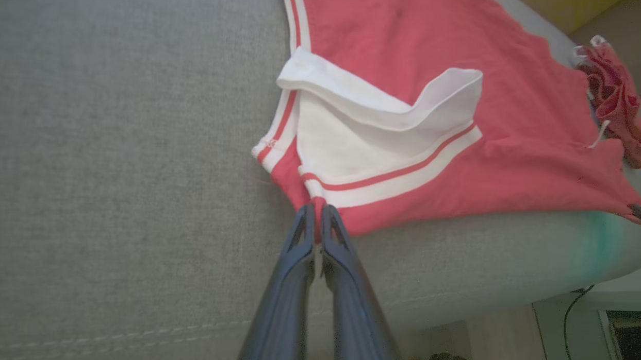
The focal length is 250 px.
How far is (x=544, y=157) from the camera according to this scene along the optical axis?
8.86 inches

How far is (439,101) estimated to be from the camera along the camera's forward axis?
0.156 m

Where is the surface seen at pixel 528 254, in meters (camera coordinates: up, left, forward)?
(-0.069, -0.194, 0.228)

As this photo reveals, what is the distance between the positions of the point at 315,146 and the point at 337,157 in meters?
0.014

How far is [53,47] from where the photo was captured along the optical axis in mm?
114

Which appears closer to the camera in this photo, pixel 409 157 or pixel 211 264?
pixel 211 264

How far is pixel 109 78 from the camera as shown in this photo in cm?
12.0

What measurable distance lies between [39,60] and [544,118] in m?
0.396

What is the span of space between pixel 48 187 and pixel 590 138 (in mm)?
481

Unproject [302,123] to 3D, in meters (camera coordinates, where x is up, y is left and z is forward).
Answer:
(0.031, 0.010, 0.139)

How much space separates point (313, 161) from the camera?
13.4 centimetres

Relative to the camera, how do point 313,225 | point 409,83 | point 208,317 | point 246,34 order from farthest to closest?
1. point 409,83
2. point 246,34
3. point 208,317
4. point 313,225

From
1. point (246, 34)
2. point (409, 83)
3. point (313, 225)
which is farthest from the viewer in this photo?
point (409, 83)

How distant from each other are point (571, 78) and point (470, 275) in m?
0.323

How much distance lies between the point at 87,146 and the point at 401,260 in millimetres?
186

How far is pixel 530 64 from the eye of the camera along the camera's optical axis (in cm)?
27.2

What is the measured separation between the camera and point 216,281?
124mm

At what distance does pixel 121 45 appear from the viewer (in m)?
0.126

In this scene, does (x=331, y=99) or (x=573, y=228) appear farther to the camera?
(x=573, y=228)

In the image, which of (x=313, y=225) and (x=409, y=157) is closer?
(x=313, y=225)

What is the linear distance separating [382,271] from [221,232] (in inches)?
4.10

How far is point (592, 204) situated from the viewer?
252 millimetres

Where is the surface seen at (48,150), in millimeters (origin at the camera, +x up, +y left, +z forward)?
(13, 119, 104)
